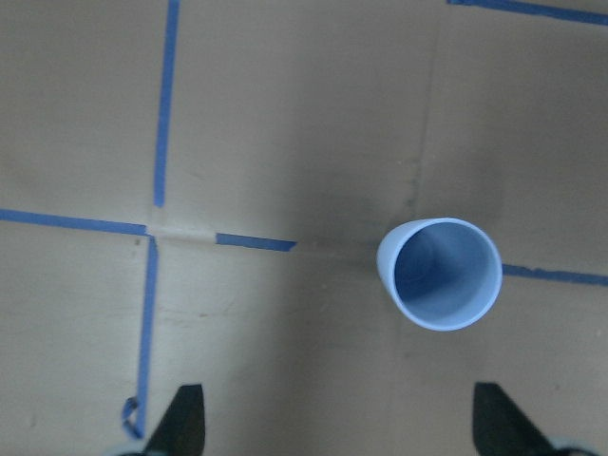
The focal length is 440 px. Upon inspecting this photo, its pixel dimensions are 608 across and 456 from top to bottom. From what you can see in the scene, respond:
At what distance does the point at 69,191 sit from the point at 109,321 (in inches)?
4.93

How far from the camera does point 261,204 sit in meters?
0.404

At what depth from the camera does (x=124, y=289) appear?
1.337ft

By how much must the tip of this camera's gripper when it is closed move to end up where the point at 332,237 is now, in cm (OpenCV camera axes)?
(1.0, -4.9, 24.6)

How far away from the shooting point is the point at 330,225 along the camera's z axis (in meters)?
0.406

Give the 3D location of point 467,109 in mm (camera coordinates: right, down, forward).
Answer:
(145, -107, 400)

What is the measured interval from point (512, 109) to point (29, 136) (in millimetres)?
439

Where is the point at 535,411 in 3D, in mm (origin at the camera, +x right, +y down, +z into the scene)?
(218, 177, 421)

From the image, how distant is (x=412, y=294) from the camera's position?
388mm

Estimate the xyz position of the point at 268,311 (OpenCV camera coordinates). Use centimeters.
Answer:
(-3.7, 7.8, 41.1)

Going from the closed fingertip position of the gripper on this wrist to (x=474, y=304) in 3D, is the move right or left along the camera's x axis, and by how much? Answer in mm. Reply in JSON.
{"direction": "right", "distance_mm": 108}

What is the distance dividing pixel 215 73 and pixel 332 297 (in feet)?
0.756

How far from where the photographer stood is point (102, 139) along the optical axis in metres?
0.398

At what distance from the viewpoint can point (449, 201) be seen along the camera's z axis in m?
0.406

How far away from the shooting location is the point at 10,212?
40.1 centimetres

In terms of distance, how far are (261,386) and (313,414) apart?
2.21 inches

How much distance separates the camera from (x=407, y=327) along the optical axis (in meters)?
0.414

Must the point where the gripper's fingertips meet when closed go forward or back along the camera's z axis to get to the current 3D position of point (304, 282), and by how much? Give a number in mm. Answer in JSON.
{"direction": "forward", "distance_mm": 249}

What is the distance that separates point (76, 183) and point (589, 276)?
0.484m

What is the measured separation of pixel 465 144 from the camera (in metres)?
0.402

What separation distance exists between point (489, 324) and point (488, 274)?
124mm

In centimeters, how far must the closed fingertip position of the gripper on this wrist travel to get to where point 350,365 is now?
26.6
